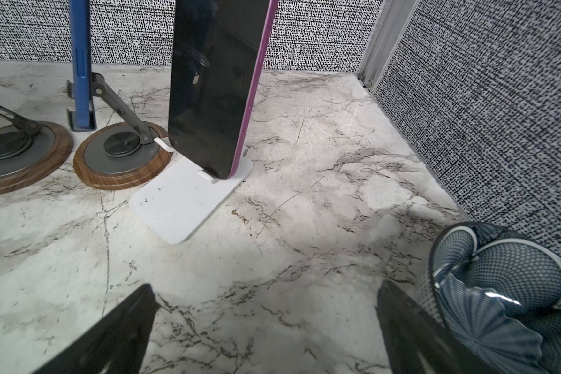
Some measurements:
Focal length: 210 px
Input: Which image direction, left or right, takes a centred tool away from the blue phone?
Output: right
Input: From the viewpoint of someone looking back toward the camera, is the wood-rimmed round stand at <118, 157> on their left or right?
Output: right
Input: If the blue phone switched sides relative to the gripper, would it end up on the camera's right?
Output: yes
